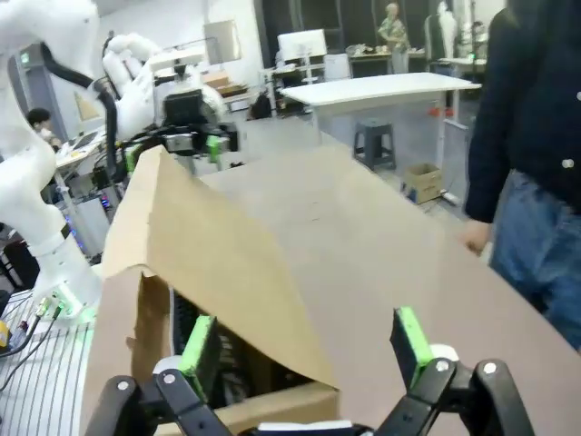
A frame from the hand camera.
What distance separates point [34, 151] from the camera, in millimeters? 540mm
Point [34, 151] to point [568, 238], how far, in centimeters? 97.6cm
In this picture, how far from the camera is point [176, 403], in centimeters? 8.8cm
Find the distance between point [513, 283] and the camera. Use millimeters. 476mm
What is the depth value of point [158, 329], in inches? 15.7in
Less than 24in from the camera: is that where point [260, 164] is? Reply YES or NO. NO
